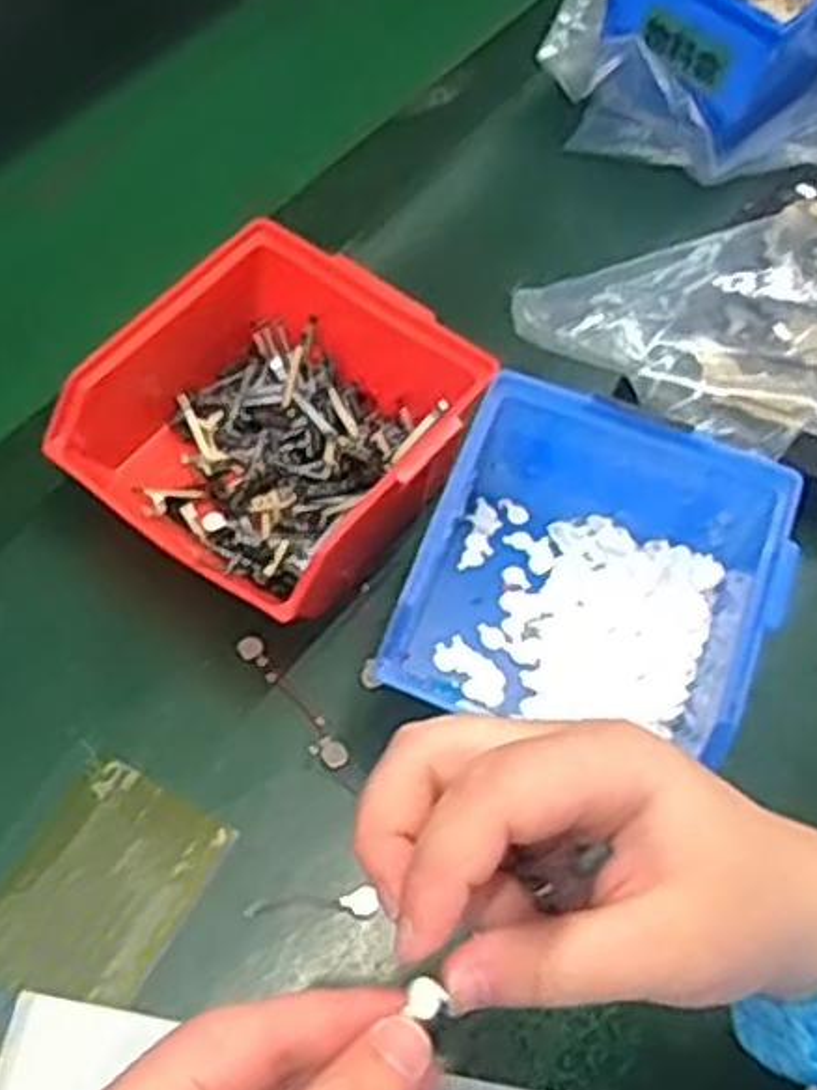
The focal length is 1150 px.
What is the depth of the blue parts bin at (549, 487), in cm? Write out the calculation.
Edge pixels: (437, 502), (778, 630)
Real span ≈ 13.8 cm
Apparent span = √((778 − 437)² + (630 − 502)²) = 364 px
Distance from the camera = focal length × real span / apparent span = 1150 × 13.8 / 364 = 43.6 cm
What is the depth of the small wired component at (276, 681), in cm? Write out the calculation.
Edge pixels: (241, 636), (343, 771)
Real span ≈ 6.4 cm
Apparent span = √((343 − 241)² + (771 − 636)²) = 169 px
Distance from the camera = focal length × real span / apparent span = 1150 × 6.4 / 169 = 43.6 cm
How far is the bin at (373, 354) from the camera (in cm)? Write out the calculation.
Edge pixels: (135, 316), (414, 518)
Real span ≈ 13.7 cm
Apparent span = √((414 − 135)² + (518 − 316)²) = 344 px
Distance from the camera = focal length × real span / apparent span = 1150 × 13.7 / 344 = 45.8 cm
